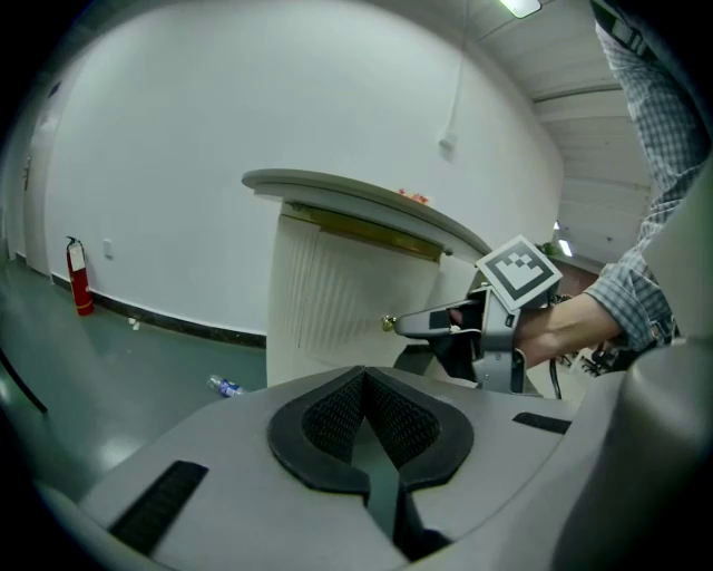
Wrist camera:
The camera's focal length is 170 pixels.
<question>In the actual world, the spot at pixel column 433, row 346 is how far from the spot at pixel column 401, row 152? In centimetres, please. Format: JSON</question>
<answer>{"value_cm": 81.2}</answer>
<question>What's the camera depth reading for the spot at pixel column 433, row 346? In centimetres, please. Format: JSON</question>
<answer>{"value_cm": 19.4}</answer>
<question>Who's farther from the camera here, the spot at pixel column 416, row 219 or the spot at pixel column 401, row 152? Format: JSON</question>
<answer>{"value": "spot at pixel column 401, row 152"}</answer>
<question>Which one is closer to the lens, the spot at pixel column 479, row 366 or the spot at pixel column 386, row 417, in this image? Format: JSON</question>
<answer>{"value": "spot at pixel column 386, row 417"}</answer>
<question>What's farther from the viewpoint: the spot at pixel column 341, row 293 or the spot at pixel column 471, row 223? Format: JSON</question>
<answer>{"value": "spot at pixel column 471, row 223"}</answer>
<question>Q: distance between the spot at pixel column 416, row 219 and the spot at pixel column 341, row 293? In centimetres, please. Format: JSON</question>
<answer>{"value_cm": 15.4}</answer>
